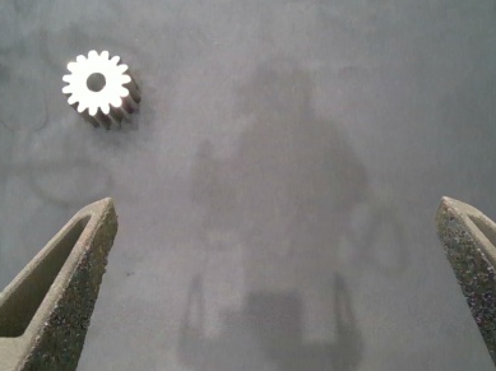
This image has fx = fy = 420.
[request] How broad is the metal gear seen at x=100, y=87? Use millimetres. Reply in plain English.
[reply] I'd estimate 48 mm.
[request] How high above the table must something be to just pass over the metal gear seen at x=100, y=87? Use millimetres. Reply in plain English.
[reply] It reaches 30 mm.
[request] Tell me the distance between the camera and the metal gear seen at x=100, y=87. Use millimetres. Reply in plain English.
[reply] About 308 mm.
